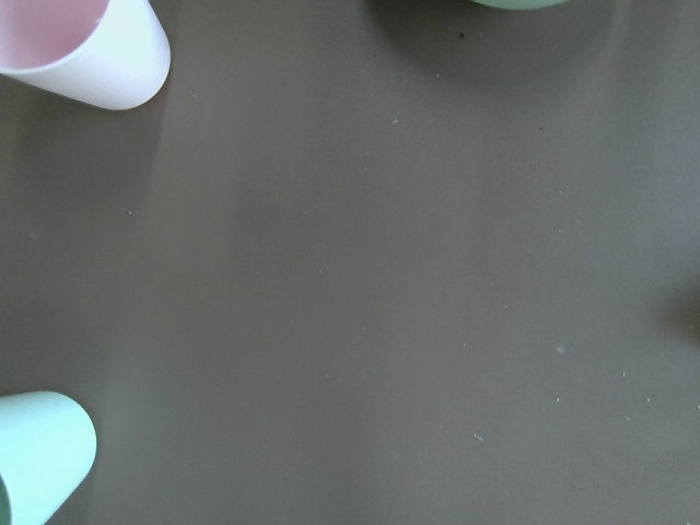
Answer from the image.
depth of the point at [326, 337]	27.4 centimetres
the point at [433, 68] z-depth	27.3 centimetres
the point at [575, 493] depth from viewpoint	27.0 centimetres
